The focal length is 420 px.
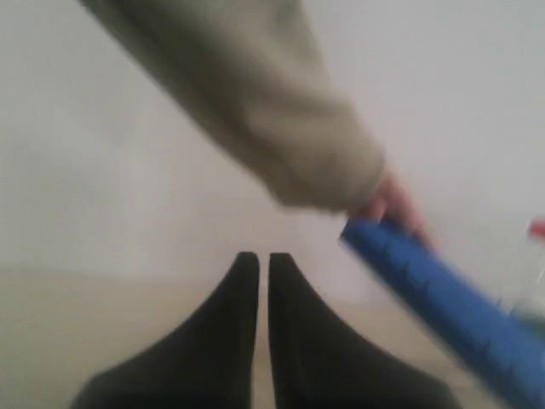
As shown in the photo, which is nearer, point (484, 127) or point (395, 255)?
point (395, 255)

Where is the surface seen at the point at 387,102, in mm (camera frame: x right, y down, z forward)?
(171, -121, 615)

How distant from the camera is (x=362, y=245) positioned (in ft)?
1.100

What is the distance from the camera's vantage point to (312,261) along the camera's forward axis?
0.687m

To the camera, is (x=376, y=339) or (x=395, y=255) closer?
(x=395, y=255)

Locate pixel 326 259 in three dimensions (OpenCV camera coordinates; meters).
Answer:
(0.091, 0.121, 0.687)

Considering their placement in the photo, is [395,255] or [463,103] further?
[463,103]

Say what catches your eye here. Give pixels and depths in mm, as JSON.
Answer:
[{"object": "blue binder", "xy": [443, 303], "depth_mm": 296}]

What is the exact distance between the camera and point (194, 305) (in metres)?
0.622

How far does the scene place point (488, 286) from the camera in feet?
2.291

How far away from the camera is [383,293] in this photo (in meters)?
0.704

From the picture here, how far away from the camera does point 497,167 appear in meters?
0.640

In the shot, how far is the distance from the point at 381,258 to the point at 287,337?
0.879 ft

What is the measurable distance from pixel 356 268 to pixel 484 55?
369 mm

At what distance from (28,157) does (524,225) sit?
766mm

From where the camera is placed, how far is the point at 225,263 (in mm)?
687

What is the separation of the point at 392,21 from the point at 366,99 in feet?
0.354

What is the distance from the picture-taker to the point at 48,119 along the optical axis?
0.614m
